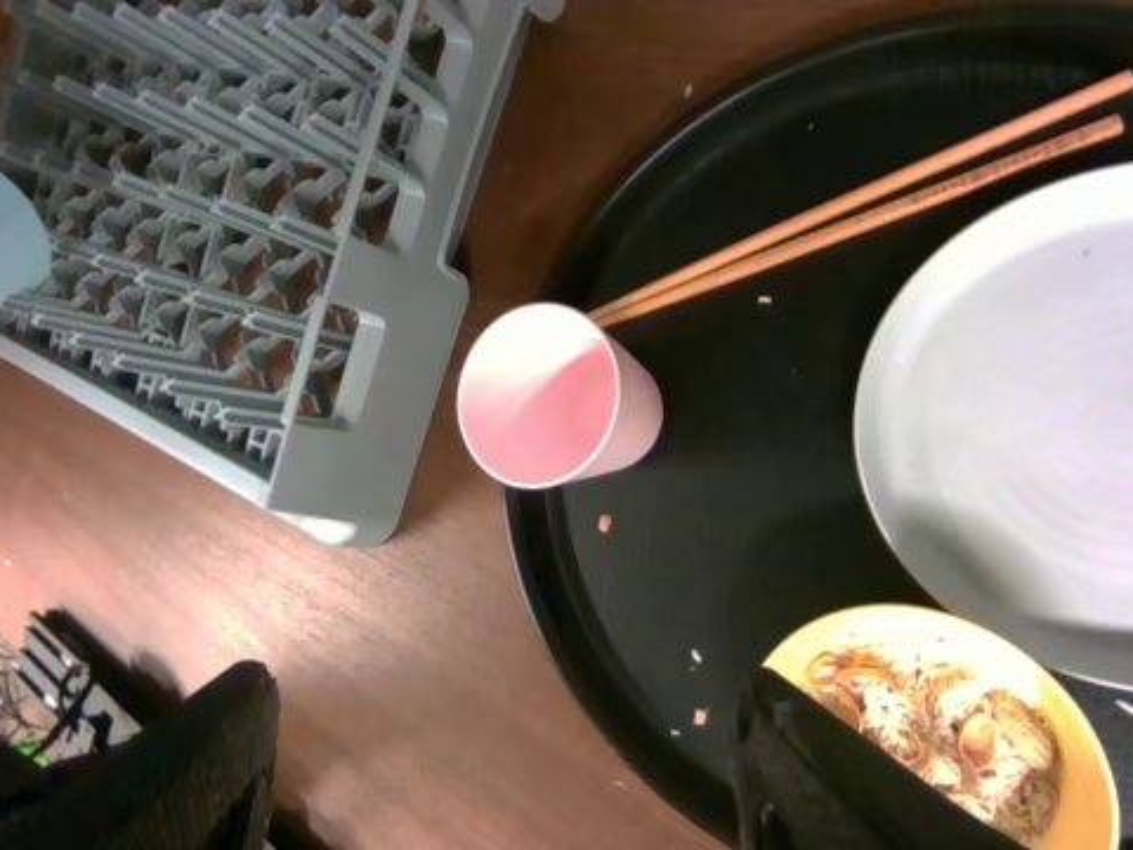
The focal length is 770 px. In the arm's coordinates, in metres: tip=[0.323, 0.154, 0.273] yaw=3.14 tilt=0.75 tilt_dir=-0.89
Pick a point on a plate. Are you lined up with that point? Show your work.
Plate: pixel (1058, 388)
Where the gripper would land if it went straight down: (824, 572)
Offset right in the picture ≈ 0.090 m
Offset up in the picture ≈ 0.074 m
Picture right, in the arm's axes = (cos(yaw), sin(yaw)) = (cos(3.14), sin(3.14)) = (-1.000, 0.002)
Picture up, in the arm's axes = (-sin(yaw), cos(yaw)) = (-0.002, -1.000)
Move = offset right × picture right + offset up × picture up = 0.090 × (-1.000, 0.002) + 0.074 × (-0.002, -1.000) = (-0.090, -0.074) m
Goal = tip + move = (0.323, 0.154) + (-0.090, -0.074) = (0.233, 0.080) m
Length of the move = √((-0.090)² + (-0.074)²) = 0.117 m
Lined up (within 0.02 m)? 0.117 ≥ 0.02, so no
